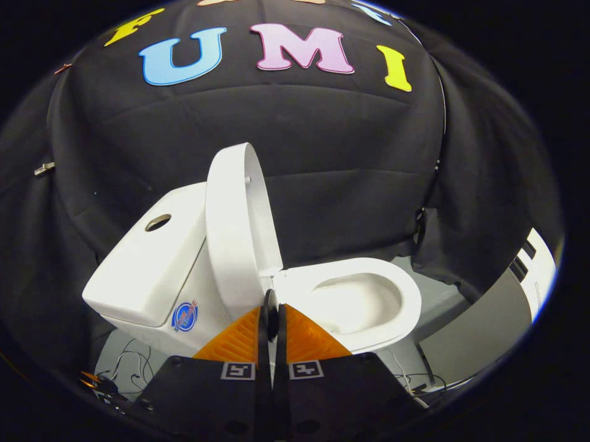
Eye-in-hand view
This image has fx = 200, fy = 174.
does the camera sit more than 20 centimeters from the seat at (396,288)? Yes.
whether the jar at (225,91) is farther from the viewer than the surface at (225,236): I can't tell, because I don't see any jar.
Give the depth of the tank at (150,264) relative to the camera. About 16.9 centimeters.
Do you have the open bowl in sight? Yes.
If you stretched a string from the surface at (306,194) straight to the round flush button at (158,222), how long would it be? About 59.2 centimeters.
